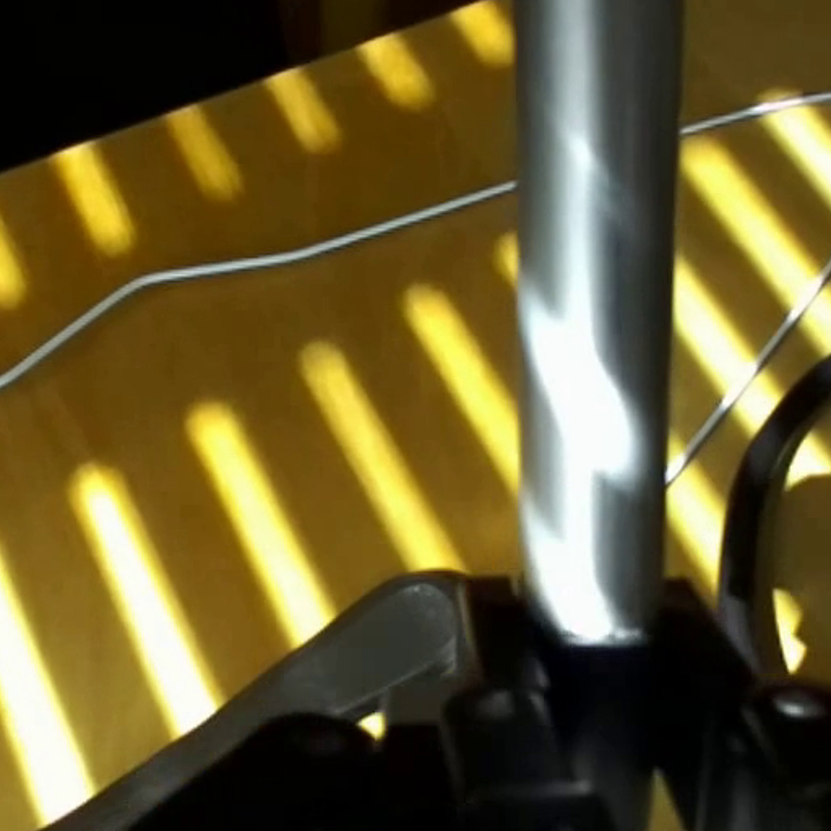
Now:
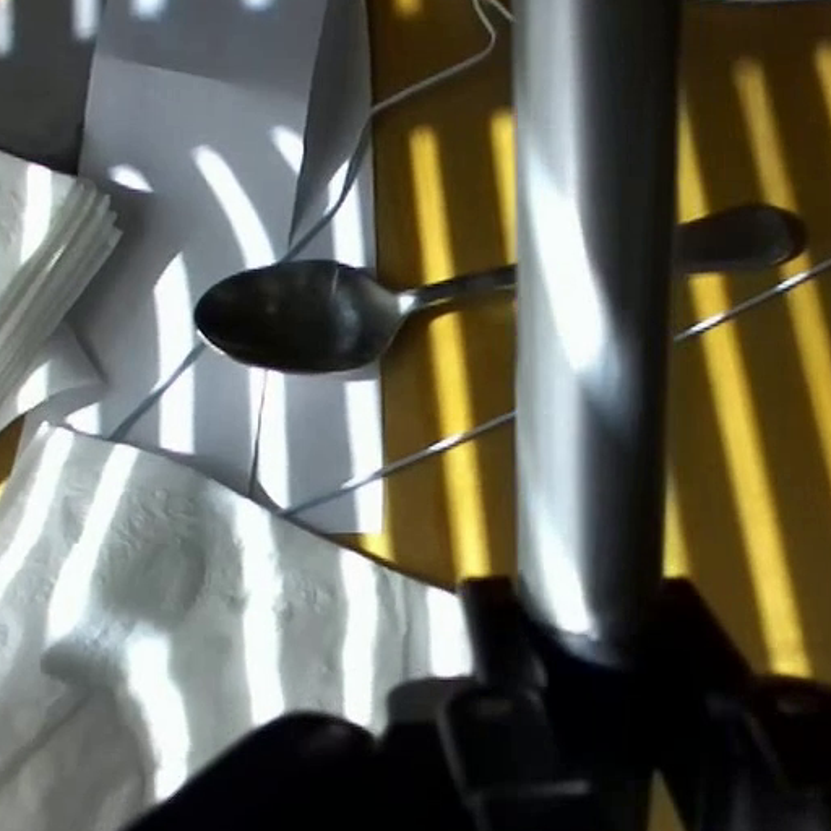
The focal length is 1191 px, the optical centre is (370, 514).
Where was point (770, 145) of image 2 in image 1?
[391, 473]
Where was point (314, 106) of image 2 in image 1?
out of view
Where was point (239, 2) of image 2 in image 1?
out of view
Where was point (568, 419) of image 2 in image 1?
moved
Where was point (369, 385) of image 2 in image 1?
out of view
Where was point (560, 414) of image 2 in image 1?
moved
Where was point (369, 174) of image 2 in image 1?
out of view
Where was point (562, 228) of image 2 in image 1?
moved
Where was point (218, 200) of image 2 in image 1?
out of view
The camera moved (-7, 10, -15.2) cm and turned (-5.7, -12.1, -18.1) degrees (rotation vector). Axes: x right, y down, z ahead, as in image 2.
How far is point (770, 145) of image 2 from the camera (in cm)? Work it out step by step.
In image 1: (391, 473)
Lens distortion: small
Without the rotation = (391, 473) rotated by (5.7, 12.1, 18.1) degrees = (676, 402)
Disparity in y = 402 - 145 = 257 px
Pixels from centre = 402 - 514 = -112 px
Depth = (focal length * move down - pixels from centre * move ahead) / disparity = (1191 * 10 - (-112) * (-15.2)) / 257 = (11910 - 1702.4) / 257 = 10207.6 / 257 = 39.7 cm
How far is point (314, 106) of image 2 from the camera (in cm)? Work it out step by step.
In image 1: out of view, so can't triangulate
Depth by eye ≈ 39.6 cm
